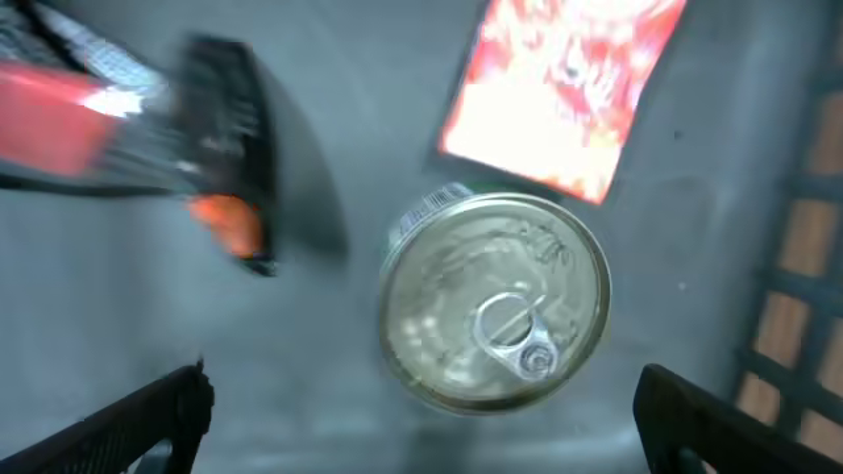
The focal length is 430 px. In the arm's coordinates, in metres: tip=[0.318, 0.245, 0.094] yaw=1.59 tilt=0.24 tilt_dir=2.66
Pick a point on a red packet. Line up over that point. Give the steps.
Red packet: pixel (560, 86)
Going straight down, the gripper lands at: (404, 314)
Error right in the image ~ 0.044 m
Error up in the image ~ 0.069 m
Image right, in the arm's axes = (cos(yaw), sin(yaw)) = (cos(1.59), sin(1.59)) = (-0.019, 1.000)
Image up, in the arm's axes = (-sin(yaw), cos(yaw)) = (-1.000, -0.019)
Move = error right * image right + error up * image up = 0.044 * (-0.019, 1.000) + 0.069 * (-1.000, -0.019) = (-0.070, 0.043) m
New position = tip + move = (0.318, 0.245) + (-0.070, 0.043) = (0.248, 0.288) m
Distance to move = sqrt((-0.070)**2 + 0.043**2) = 0.082 m
Already lined up (within 0.02 m)? 0.082 >= 0.02, so no
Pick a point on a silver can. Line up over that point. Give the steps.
Silver can: pixel (494, 303)
Going straight down, the gripper lands at: (404, 314)
Error right in the image ~ 0.029 m
Error up in the image ~ 0.002 m
Image right, in the arm's axes = (cos(yaw), sin(yaw)) = (cos(1.59), sin(1.59)) = (-0.019, 1.000)
Image up, in the arm's axes = (-sin(yaw), cos(yaw)) = (-1.000, -0.019)
Move = error right * image right + error up * image up = 0.029 * (-0.019, 1.000) + 0.002 * (-1.000, -0.019) = (-0.003, 0.029) m
New position = tip + move = (0.318, 0.245) + (-0.003, 0.029) = (0.315, 0.274) m
Distance to move = sqrt((-0.003)**2 + 0.029**2) = 0.029 m
Already lined up (within 0.02 m)? 0.029 >= 0.02, so no
